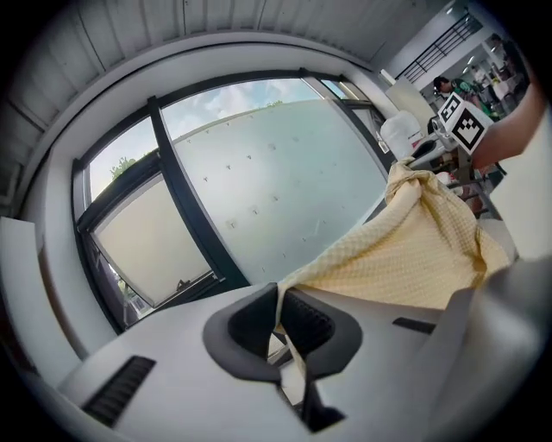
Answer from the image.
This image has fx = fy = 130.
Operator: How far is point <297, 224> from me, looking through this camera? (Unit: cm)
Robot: 79.1
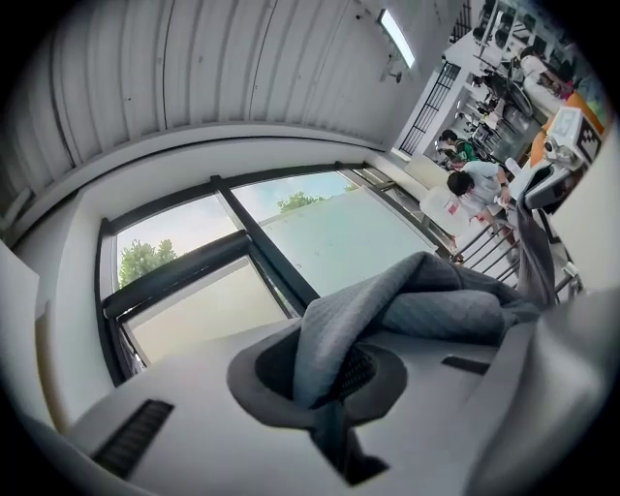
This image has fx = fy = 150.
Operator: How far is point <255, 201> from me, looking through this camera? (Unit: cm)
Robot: 106.7
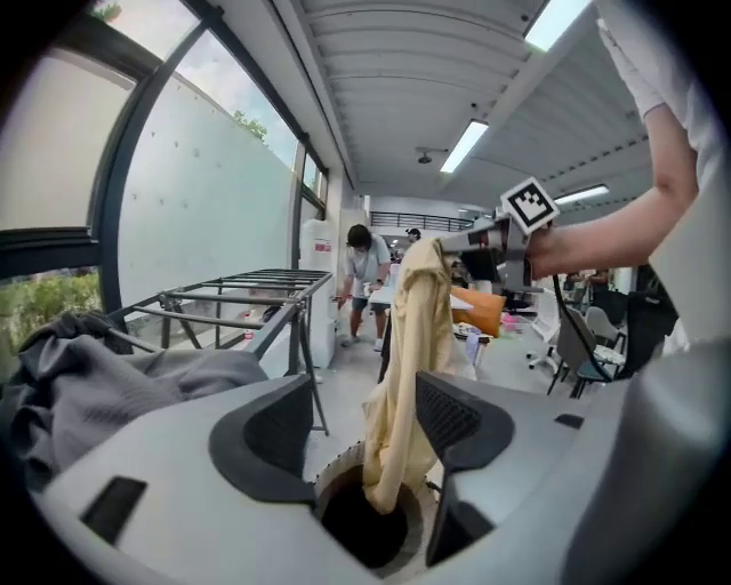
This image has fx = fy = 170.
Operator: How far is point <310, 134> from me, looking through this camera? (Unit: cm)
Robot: 160.9
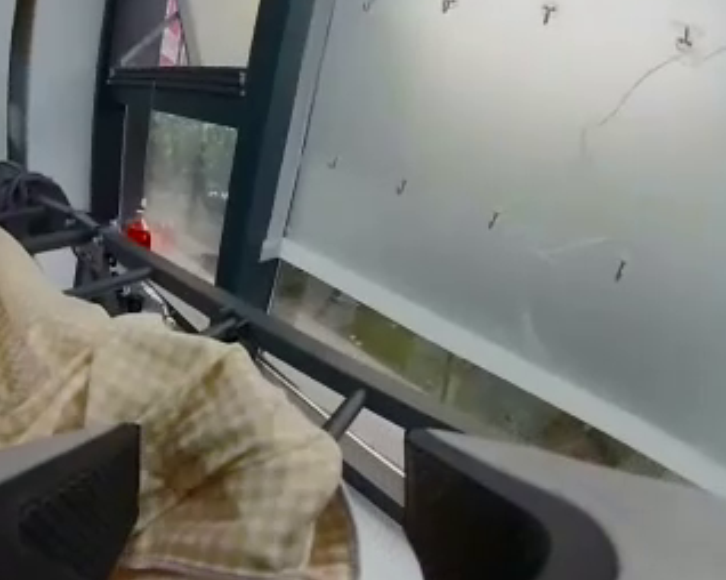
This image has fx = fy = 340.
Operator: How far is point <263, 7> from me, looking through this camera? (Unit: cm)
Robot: 50.2
